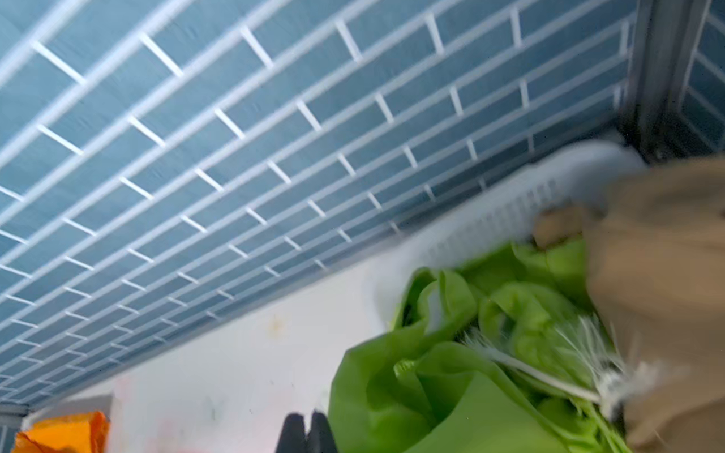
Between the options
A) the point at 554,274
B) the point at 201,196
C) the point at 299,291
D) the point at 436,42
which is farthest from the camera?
the point at 299,291

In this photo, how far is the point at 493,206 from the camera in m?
0.395

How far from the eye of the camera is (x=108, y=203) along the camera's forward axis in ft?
1.239

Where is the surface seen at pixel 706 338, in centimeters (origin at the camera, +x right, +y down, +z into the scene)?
(19.3, 5.9, 25.7)

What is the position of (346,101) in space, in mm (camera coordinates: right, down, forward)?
(-17, -110, 356)

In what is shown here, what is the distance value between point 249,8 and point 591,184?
0.320m

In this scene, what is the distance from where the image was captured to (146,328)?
0.606 metres

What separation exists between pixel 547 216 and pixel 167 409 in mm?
596

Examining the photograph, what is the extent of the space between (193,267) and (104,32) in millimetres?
330

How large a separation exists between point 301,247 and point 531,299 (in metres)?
0.294

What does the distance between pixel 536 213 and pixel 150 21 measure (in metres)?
0.364

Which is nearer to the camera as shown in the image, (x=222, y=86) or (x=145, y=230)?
(x=222, y=86)

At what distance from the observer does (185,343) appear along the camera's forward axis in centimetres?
62.8

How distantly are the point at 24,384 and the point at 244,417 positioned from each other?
0.514 m

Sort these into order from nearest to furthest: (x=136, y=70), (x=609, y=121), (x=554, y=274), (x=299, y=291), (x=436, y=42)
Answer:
(x=136, y=70) < (x=436, y=42) < (x=554, y=274) < (x=609, y=121) < (x=299, y=291)

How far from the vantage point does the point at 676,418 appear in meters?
0.261

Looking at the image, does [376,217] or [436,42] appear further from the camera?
[376,217]

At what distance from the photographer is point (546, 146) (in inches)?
19.02

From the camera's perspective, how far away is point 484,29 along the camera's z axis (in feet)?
1.096

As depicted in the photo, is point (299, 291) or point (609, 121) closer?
point (609, 121)

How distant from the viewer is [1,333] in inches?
20.29

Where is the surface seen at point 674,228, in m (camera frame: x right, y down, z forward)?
(0.195, 0.000, 0.281)

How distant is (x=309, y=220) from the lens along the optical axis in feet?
1.629
